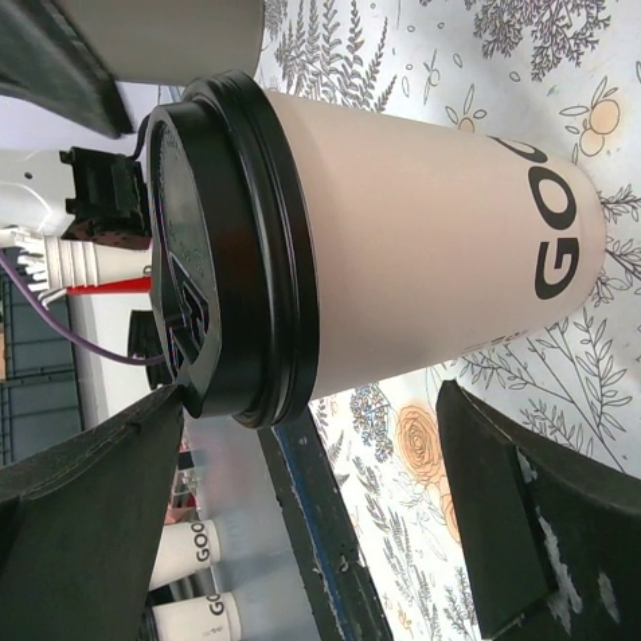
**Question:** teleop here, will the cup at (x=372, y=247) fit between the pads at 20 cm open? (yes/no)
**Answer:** Yes

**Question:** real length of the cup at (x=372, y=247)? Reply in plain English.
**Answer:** around 12.0 cm

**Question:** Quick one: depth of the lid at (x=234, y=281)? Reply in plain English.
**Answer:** 10.2 cm or so.

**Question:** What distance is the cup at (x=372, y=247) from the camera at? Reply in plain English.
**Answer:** Looks like 11.4 cm.

